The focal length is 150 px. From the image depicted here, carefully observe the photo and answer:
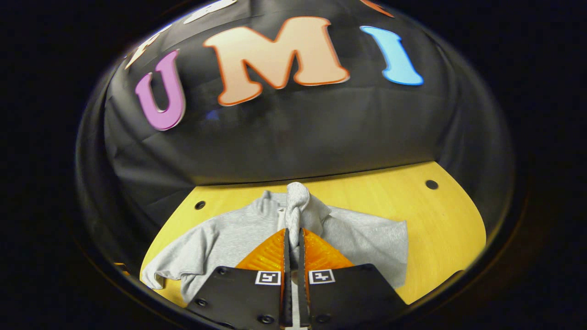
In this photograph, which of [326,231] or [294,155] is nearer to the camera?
[326,231]

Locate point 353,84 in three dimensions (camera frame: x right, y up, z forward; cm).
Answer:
(16.4, 26.5, 31.8)

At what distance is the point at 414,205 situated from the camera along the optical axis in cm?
27.9

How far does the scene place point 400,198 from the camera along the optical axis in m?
0.319

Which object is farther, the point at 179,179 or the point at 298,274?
the point at 179,179

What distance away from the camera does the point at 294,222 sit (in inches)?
5.48

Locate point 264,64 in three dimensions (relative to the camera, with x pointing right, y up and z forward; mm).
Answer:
(-80, 320, 296)

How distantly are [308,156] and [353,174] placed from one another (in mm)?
167

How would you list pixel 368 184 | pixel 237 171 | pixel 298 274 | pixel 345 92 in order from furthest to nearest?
pixel 237 171
pixel 368 184
pixel 345 92
pixel 298 274

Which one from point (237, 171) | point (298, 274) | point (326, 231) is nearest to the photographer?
point (298, 274)

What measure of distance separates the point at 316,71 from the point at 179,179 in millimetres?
719

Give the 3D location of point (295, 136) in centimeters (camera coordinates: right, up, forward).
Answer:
(0.2, 10.6, 41.4)

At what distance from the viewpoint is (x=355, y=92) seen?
1.085ft

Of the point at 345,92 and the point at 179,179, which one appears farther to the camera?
the point at 179,179

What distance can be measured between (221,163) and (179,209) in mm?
316

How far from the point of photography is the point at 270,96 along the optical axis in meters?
0.352

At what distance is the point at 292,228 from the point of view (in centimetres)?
13.3

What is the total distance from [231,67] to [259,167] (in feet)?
1.226

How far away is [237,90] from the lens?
337 mm

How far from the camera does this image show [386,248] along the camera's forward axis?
0.174 metres

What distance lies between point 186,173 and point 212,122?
11.74 inches

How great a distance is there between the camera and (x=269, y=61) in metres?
0.291

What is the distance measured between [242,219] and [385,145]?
0.499 metres
